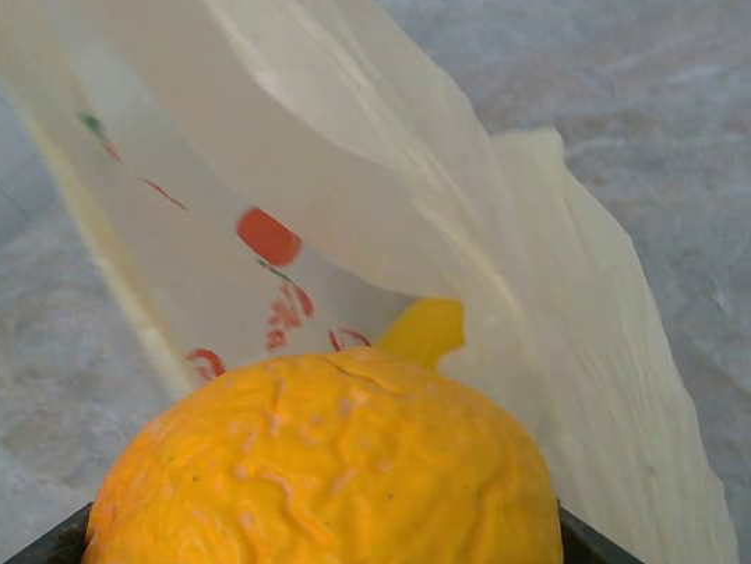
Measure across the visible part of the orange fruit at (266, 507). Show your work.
Actual size ≈ 6.7 cm
Opposite edges: (94, 507), (556, 507)
Size in pixels = 556 - 94 = 462 px
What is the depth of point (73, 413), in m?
0.407
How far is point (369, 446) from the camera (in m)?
0.070
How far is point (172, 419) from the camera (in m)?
0.085
